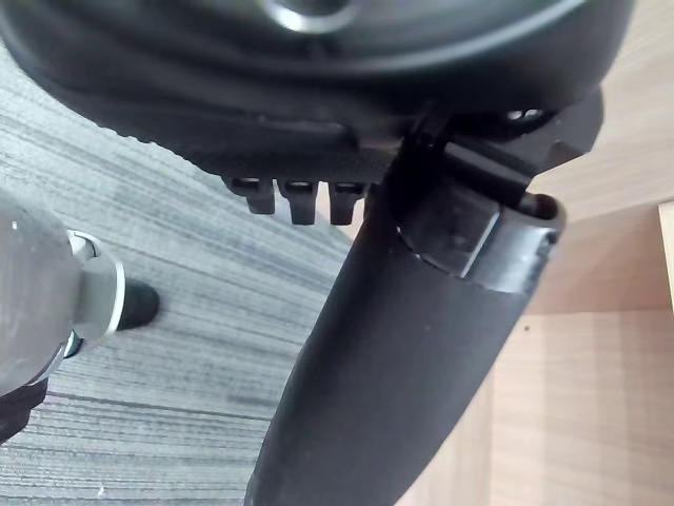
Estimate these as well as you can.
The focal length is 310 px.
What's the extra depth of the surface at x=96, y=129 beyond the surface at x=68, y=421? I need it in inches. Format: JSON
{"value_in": 2.5}

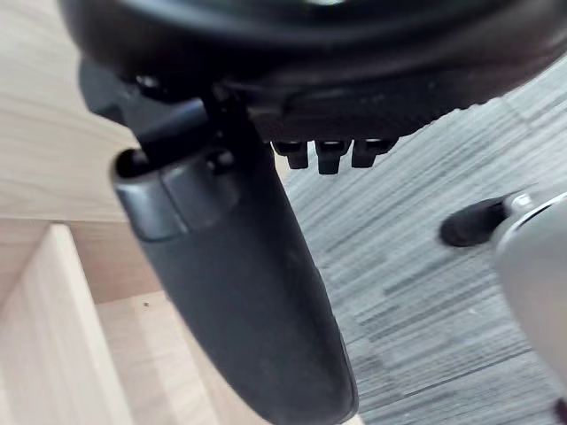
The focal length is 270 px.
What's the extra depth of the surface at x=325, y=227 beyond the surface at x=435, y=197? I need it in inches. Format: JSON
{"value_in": 4.4}

